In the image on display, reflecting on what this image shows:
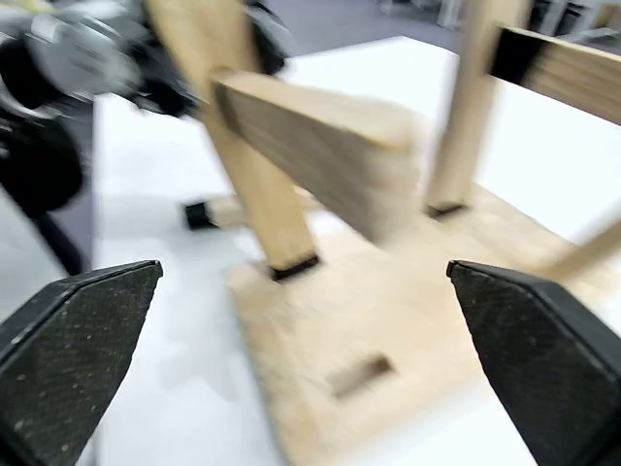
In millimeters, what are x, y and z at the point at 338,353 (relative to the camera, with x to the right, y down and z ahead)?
(19, 61, 178)

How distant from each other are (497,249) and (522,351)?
19.1 cm

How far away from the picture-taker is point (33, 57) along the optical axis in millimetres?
213

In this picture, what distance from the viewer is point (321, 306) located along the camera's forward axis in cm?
20.0

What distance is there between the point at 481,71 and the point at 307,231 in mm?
142

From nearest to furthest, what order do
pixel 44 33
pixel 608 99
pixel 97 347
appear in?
pixel 97 347 → pixel 608 99 → pixel 44 33

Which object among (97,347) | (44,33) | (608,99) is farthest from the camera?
(44,33)

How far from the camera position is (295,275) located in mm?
218

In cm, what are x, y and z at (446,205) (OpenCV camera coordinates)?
(11.4, -3.8, 24.0)

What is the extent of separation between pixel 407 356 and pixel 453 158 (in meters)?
0.139

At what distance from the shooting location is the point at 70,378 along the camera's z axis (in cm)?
6.0

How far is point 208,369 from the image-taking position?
0.193m

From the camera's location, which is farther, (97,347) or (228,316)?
(228,316)

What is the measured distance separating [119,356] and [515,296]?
3.84 inches

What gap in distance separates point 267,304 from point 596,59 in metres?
0.217

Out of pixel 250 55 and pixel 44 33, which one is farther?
pixel 44 33

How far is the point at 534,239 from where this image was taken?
0.233 meters

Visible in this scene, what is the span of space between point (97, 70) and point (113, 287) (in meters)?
0.228

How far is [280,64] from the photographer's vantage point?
15.8 cm

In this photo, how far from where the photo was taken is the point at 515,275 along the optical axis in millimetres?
72

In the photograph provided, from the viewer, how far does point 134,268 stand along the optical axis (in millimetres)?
86

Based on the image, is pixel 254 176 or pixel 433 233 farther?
pixel 433 233

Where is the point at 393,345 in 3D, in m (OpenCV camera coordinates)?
(0.053, 0.056, 0.180)
